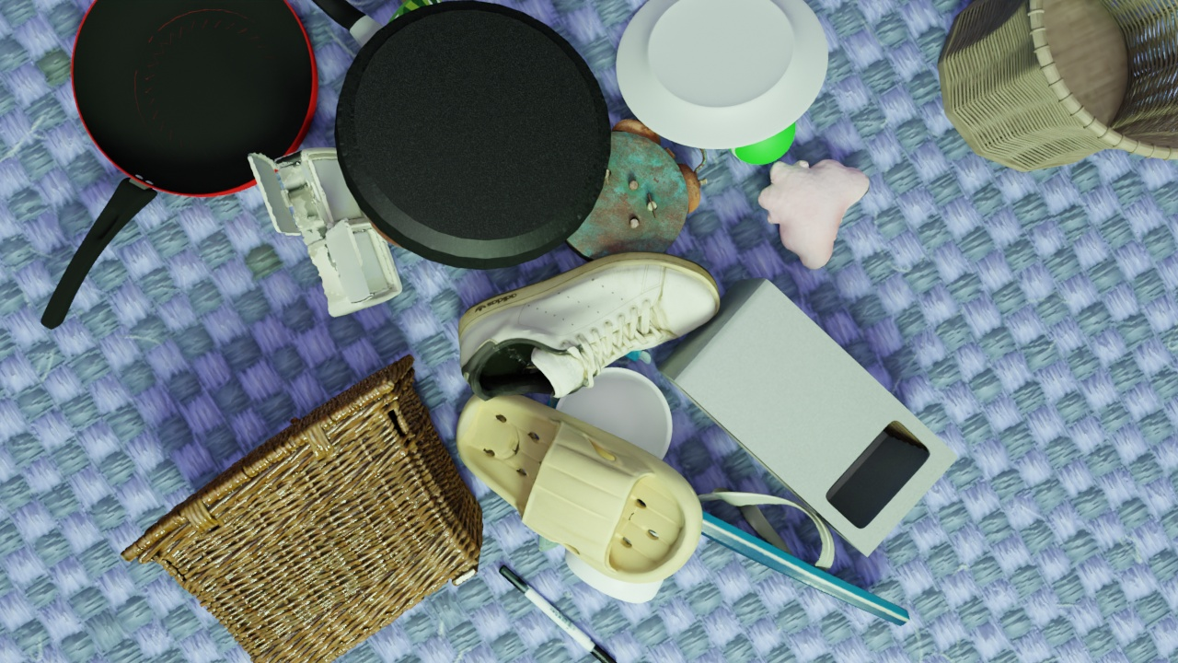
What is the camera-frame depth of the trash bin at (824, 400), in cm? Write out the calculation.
Edge pixels: (710, 320), (914, 506)
Real size parallel to the image plane ≈ 24.9 cm
Apparent size = √((914 - 710)² + (506 - 320)²) = 276 px
Focal length ≈ 840 px
Depth = focal length · real size / apparent size = 840 · 24.9 / 276 = 75.8 cm
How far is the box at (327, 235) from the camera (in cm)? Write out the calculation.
Edge pixels: (285, 155), (371, 306)
Real size parallel to the image plane ≈ 14.5 cm
Apparent size = √((371 - 285)² + (306 - 155)²) = 174 px
Depth = focal length · real size / apparent size = 840 · 14.5 / 174 = 70.0 cm
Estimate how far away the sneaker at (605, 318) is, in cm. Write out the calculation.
Edge pixels: (461, 371), (714, 280)
Real size parallel to the image plane ≈ 23.3 cm
Apparent size = √((714 - 461)² + (371 - 280)²) = 269 px
Depth = focal length · real size / apparent size = 840 · 23.3 / 269 = 72.8 cm
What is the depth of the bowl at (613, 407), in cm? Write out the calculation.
Edge pixels: (560, 398), (667, 449)
Real size parallel to the image plane ≈ 11.2 cm
Apparent size = √((667 - 560)² + (449 - 398)²) = 119 px
Depth = focal length · real size / apparent size = 840 · 11.2 / 119 = 79.1 cm
